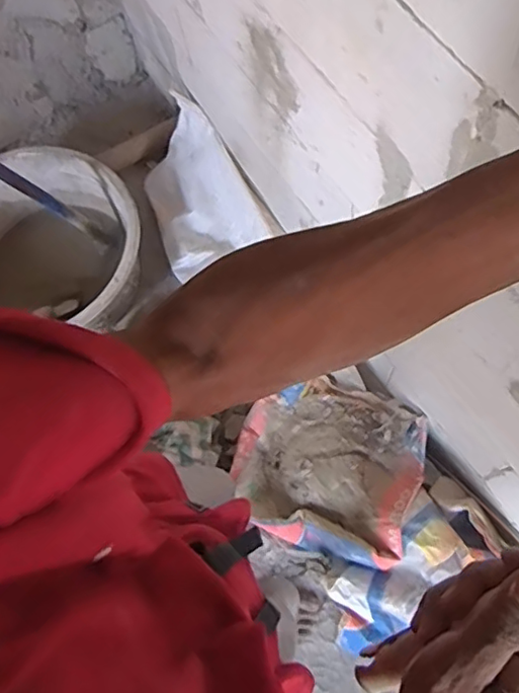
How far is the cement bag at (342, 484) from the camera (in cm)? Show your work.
Edges: (238, 441), (418, 492)
Actual span ≈ 41.7 cm
Span in the image = √((418 − 238)² + (492 − 441)²) = 187 px
Focal length ≈ 590 px
Depth = focal length × actual span ÷ span in the image = 590 × 41.7 ÷ 187 = 131.6 cm
